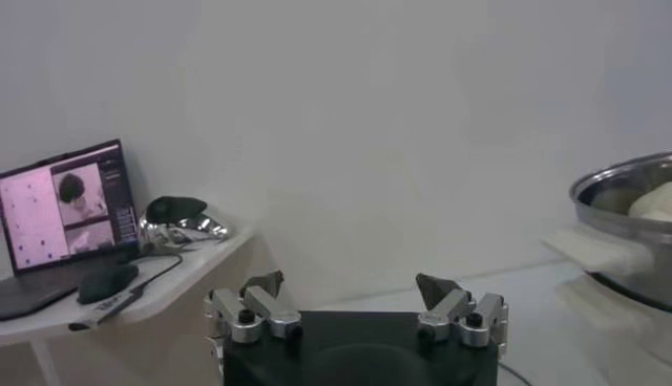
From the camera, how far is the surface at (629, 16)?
It's about 0.580 metres away.
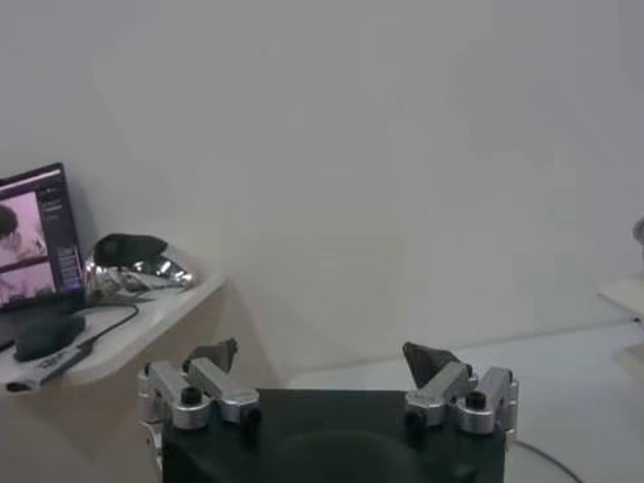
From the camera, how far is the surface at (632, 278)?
It's about 0.337 metres away.
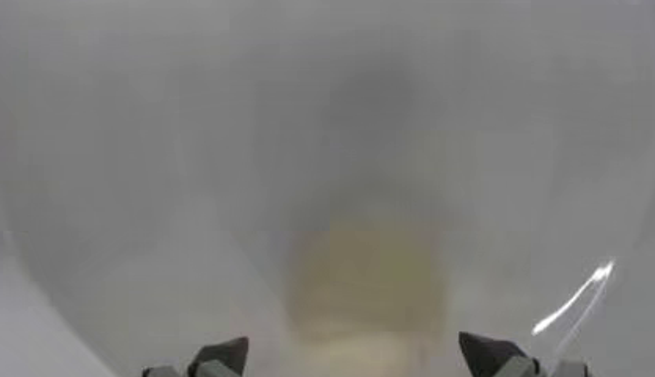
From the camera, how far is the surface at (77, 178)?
It's about 0.229 metres away.
